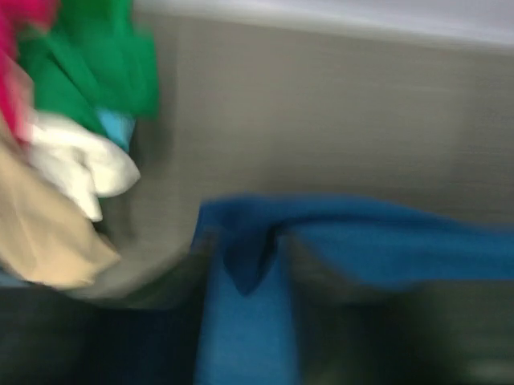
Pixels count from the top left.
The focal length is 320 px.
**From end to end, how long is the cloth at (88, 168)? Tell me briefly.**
About 0.095 m.

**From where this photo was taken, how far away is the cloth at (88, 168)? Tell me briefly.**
0.285 m or so.

